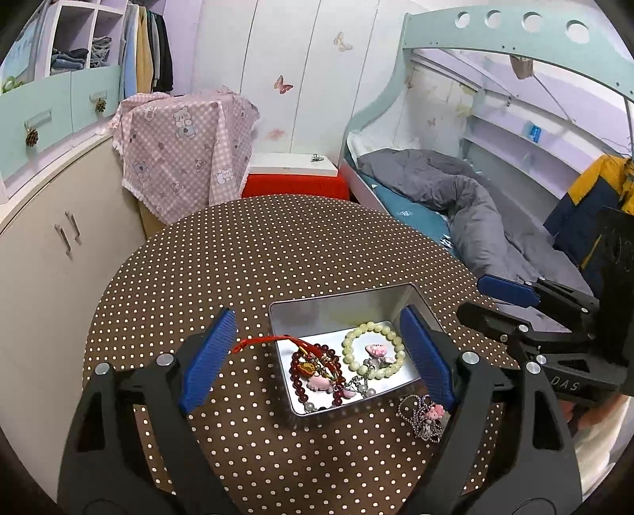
Q: Give me the depth of the jade pendant at <424, 416>. Use cm.
A: 17.4
Q: What distance separates the spot at <390, 442> from the camera, in cm?
A: 15.8
Q: How far into the scene is the grey quilt at <456, 198>, counting from the camera, in cm?
A: 107.5
Q: Say which is nearer to the lens: the brown dotted table at <277, 246> or the red box at <293, 186>.
A: brown dotted table
Q: So how far away from us is the open metal tin at <337, 299> in this picture, in cm?
A: 20.9
Q: depth from camera for the spot at <521, 305>
Use cm.
A: 14.7
Q: The pink checked cover at <186, 147> vs the spot at <297, 72>, which is nearer the lens?
A: pink checked cover at <186, 147>
